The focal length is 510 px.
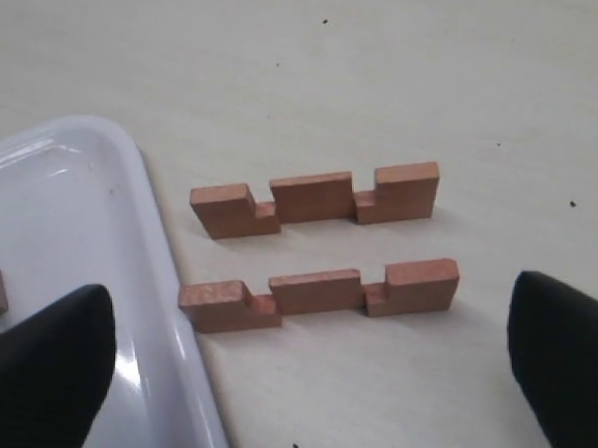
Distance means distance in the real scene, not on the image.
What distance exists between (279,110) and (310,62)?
0.092 feet

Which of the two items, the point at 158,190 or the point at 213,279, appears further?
the point at 158,190

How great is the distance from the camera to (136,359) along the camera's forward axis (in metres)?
0.111

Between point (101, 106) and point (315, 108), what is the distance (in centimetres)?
9.2

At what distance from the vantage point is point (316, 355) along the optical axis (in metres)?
0.153

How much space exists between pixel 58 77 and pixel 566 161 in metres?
0.210

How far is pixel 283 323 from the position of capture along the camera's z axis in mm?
159

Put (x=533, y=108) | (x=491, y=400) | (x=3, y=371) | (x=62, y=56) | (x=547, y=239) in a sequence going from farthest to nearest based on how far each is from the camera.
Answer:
(x=62, y=56), (x=533, y=108), (x=547, y=239), (x=491, y=400), (x=3, y=371)

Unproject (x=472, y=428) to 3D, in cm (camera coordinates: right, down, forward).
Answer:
(4.5, 5.3, 13.9)

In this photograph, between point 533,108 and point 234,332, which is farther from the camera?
point 533,108

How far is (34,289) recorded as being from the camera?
0.174m

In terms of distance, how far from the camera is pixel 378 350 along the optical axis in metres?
0.151

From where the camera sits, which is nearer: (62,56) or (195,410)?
(195,410)

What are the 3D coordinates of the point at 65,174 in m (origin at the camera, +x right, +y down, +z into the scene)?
(-0.090, -0.019, 0.197)

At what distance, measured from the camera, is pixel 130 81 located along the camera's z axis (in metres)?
0.220

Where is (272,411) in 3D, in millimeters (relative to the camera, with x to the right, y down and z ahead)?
(-7, 52, 147)

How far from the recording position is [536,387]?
0.308ft

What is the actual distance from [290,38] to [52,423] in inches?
7.27

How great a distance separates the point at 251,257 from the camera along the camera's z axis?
0.171 m

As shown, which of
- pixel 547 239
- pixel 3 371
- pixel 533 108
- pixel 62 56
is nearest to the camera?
pixel 3 371

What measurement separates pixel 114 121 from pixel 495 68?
15.4 cm

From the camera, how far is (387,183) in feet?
0.492
